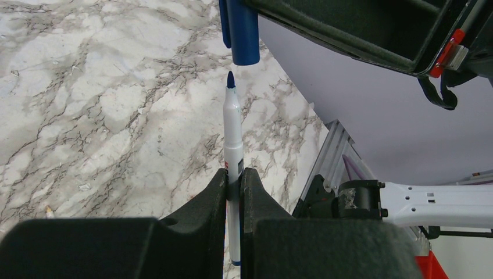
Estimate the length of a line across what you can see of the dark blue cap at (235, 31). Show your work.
Physical size ≈ 1.4 cm
Edge pixels: (222, 33), (258, 30)
Apparent size = √((258 − 222)² + (33 − 30)²) = 36 px
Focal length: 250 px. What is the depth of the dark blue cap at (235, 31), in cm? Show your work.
Depth = focal length × physical size ÷ apparent size = 250 × 1.4 ÷ 36 = 9.7 cm
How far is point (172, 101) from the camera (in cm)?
39.1
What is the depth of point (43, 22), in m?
0.307
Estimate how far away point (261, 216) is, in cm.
7.9
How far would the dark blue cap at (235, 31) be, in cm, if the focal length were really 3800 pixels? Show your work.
Depth = focal length × physical size ÷ apparent size = 3800 × 1.4 ÷ 36 = 147.8 cm
